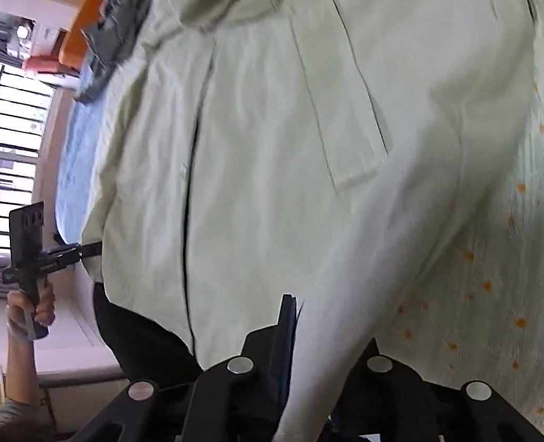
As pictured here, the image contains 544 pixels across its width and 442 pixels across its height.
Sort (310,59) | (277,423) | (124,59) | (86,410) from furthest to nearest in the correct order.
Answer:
(86,410) > (124,59) > (310,59) > (277,423)

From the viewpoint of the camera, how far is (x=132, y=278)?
439mm

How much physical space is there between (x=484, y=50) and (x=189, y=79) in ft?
1.095

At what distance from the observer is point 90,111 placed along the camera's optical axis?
83.0cm

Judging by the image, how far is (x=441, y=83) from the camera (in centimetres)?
15.7

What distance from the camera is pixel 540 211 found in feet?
0.401

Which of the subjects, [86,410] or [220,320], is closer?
[220,320]

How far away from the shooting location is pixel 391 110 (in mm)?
188

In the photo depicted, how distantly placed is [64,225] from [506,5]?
3.975 ft

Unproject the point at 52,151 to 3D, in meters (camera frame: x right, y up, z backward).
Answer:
(-2.025, 0.621, -2.402)

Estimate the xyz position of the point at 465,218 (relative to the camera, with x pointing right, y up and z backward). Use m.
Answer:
(0.104, 0.001, -0.152)

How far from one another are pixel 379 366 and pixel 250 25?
336 millimetres

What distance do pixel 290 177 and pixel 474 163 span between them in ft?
0.445

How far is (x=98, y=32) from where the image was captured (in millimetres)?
751

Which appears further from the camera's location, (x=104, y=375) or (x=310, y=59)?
(x=104, y=375)

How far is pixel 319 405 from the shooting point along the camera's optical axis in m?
0.074

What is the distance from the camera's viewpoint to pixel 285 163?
0.819 feet

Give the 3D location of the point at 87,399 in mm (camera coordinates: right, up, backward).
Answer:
(-1063, -978, -1389)

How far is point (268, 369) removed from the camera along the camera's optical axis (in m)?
0.088

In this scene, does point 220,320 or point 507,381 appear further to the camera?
point 220,320

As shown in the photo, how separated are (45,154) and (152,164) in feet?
9.120

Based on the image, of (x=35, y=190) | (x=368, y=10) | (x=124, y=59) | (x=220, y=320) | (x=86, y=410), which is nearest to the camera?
(x=368, y=10)
